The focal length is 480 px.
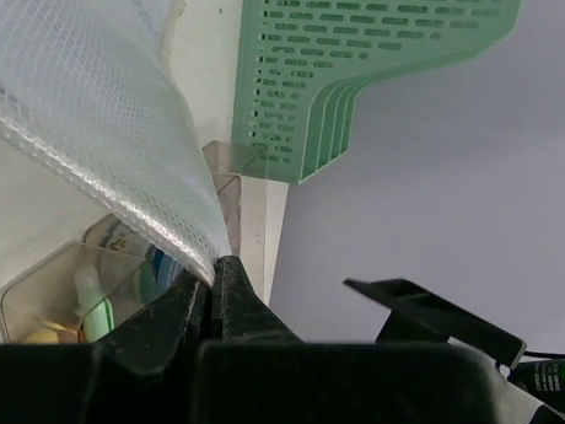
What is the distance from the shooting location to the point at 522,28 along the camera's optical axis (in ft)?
2.729

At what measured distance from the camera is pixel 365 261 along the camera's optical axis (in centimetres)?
91.5

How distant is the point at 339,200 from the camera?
920 millimetres

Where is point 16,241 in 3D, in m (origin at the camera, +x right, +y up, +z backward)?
(-0.160, -0.018, -0.275)

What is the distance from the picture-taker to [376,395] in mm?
33

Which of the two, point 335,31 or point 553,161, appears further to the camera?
point 553,161

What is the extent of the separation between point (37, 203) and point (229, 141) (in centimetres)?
30.0

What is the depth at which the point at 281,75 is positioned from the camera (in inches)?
21.18

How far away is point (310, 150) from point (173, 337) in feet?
1.850

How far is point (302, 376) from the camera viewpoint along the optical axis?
33mm

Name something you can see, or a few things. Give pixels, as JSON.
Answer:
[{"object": "pouch", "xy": [35, 58]}]

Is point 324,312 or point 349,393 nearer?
point 349,393

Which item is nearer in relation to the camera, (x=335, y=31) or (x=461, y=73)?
(x=335, y=31)

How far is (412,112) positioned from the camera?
880 mm

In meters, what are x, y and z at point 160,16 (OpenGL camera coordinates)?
(-0.092, 0.147, -0.355)

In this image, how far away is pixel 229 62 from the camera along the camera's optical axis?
523mm

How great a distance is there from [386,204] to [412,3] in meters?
0.460

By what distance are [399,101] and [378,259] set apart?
28.9 centimetres
